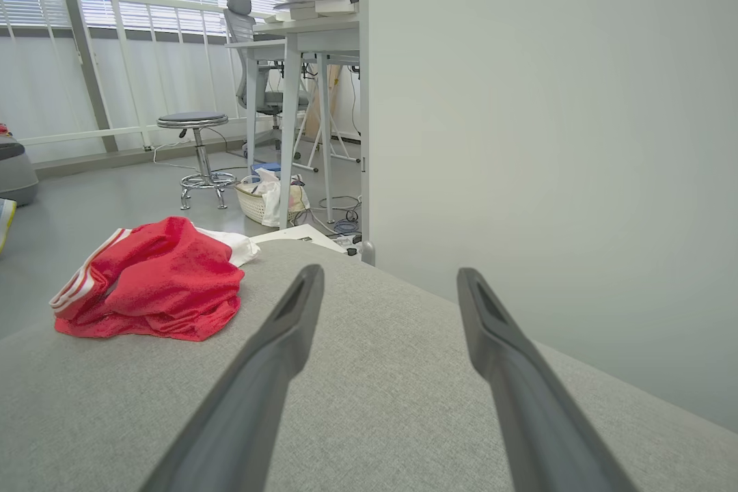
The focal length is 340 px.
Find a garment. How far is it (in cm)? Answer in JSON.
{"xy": [160, 288], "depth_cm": 35.0}
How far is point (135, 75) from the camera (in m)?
2.41
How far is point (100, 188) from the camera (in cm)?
206.0
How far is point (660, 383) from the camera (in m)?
0.48
